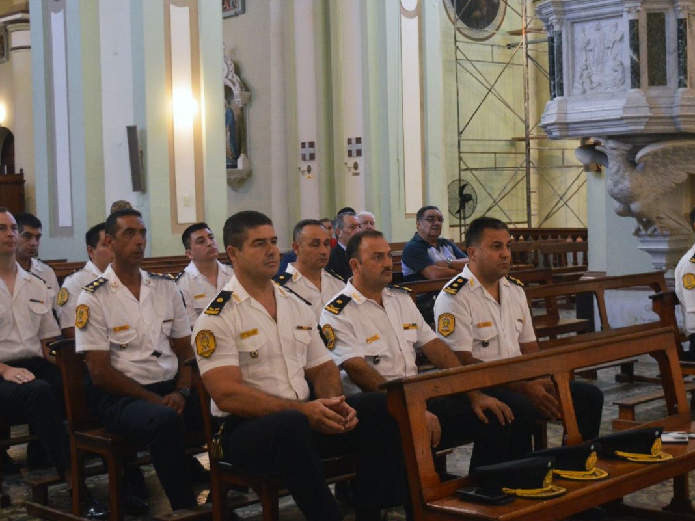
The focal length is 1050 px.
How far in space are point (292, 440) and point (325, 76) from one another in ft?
36.9

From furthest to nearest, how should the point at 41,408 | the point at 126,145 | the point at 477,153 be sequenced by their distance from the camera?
the point at 477,153 → the point at 126,145 → the point at 41,408

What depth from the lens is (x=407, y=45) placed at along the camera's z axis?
13255 mm

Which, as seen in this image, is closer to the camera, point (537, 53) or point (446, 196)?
point (446, 196)

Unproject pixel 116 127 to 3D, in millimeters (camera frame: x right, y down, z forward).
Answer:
(-2374, -1374, 10903)

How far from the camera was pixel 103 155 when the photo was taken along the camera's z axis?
11.1 meters

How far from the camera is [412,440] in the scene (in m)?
3.09

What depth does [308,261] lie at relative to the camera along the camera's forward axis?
5157 mm

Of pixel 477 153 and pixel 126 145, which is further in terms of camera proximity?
pixel 477 153

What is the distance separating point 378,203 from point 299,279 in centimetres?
820

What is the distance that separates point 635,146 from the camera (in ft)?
24.4

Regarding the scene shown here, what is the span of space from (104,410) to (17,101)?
1437cm

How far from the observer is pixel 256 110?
16478mm

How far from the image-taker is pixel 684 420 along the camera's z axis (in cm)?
399

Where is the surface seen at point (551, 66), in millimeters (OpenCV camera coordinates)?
(1489, -1420, 7629)

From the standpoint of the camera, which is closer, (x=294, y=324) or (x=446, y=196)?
(x=294, y=324)

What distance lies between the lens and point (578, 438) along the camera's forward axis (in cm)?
362

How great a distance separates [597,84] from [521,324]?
3.38 m

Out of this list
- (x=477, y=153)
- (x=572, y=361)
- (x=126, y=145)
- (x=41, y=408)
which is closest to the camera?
(x=572, y=361)

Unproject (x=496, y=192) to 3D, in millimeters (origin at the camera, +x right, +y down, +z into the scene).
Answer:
(2352, -1066, 16475)

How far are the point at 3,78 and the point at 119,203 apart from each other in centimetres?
1324

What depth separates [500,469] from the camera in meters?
3.05

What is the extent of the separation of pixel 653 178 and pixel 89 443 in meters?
4.83
